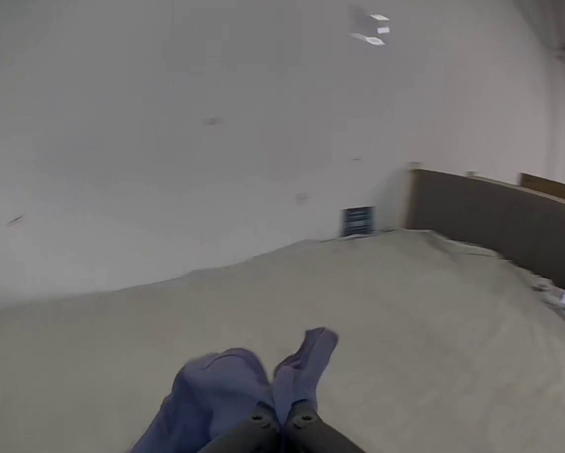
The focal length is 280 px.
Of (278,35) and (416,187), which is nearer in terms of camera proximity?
(278,35)

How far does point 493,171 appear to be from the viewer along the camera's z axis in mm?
1899

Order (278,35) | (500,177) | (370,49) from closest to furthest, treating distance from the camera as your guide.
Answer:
(278,35) → (370,49) → (500,177)

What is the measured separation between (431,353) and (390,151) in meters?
1.030

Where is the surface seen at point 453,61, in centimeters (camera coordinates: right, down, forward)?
(103.6, -108.1, 136.1)

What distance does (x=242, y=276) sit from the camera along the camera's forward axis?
0.816 m

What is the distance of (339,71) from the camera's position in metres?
1.029

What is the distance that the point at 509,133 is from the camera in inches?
77.04

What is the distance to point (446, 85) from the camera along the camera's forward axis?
1.370 m

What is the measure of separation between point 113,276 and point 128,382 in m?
0.482

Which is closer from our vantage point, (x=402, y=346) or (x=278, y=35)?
(x=402, y=346)

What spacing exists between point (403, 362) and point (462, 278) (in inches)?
19.34

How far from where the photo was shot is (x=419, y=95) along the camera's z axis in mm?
1283

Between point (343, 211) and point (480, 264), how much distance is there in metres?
0.603

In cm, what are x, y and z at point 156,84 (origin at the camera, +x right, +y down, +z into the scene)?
(-36.7, -43.9, 72.7)

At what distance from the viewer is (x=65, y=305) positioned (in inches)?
24.66

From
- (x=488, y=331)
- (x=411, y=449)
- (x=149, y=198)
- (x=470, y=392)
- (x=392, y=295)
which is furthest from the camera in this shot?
(x=149, y=198)

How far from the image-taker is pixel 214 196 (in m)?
0.898

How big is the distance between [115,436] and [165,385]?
12.8 cm

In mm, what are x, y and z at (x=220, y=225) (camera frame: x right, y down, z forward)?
(-206, -7, 930)

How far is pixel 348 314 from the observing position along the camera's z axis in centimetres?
61.1

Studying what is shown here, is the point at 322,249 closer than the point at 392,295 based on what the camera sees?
No

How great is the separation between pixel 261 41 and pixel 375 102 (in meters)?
0.572
